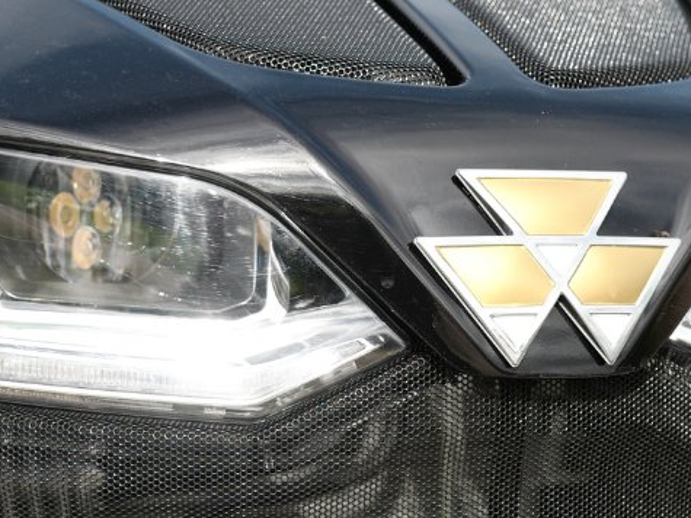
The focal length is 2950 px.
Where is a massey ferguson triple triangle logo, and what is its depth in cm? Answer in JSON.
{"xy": [549, 258], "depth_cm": 202.0}
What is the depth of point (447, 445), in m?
2.020
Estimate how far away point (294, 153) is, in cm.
201.8
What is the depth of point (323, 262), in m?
2.006
